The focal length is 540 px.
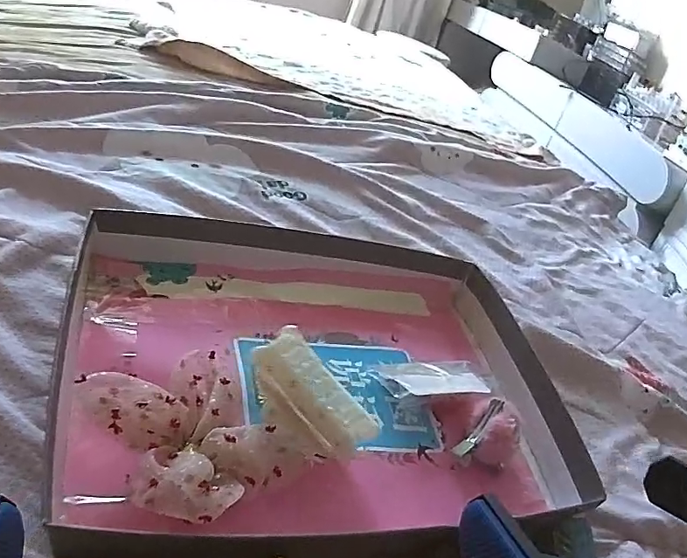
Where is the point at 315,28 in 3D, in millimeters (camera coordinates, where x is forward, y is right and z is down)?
(1423, -49, -716)

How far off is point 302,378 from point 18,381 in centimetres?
14.8

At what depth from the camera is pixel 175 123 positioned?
562 millimetres

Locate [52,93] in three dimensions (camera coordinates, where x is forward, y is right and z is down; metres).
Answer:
(0.512, -0.309, -0.219)

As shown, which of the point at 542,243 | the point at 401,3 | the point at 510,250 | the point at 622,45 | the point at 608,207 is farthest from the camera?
the point at 401,3

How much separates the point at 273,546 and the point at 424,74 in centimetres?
128.9

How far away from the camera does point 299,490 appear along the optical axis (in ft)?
0.823

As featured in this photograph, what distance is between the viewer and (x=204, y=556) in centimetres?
18.6

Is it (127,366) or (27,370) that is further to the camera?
(127,366)

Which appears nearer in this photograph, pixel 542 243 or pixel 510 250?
pixel 510 250

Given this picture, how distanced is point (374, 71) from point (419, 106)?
8.40 inches

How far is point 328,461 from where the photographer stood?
271mm

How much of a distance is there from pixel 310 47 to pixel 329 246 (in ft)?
2.969

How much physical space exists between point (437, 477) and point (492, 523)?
204 mm

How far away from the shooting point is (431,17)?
105.24 inches

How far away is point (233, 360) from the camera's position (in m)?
0.305

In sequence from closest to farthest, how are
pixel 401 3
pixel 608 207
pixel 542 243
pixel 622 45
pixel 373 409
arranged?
pixel 373 409, pixel 542 243, pixel 608 207, pixel 622 45, pixel 401 3

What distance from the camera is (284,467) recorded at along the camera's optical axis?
0.239 meters

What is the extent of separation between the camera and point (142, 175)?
445 millimetres

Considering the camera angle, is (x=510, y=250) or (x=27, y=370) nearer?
(x=27, y=370)

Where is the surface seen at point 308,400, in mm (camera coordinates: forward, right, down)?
(255, -17, 58)

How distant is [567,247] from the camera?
64.6cm

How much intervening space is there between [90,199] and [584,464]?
39.8cm
